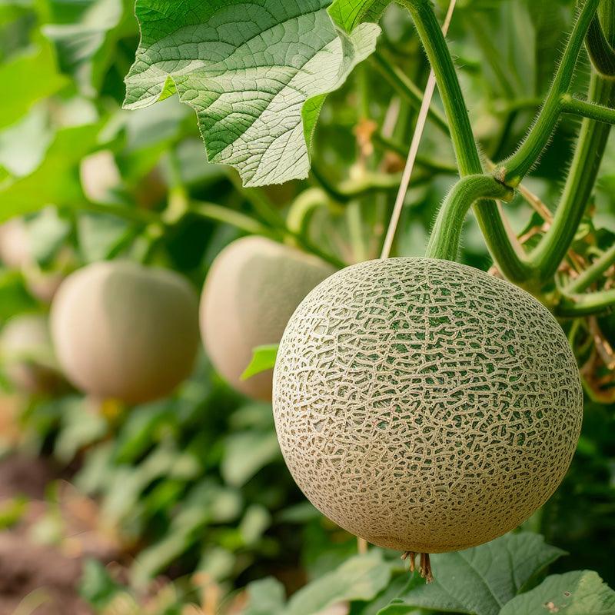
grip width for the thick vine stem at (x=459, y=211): 1.2cm.
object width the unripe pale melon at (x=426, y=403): 13.8cm.
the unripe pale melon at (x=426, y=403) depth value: 49.0cm.
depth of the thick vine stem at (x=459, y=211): 52.7cm.
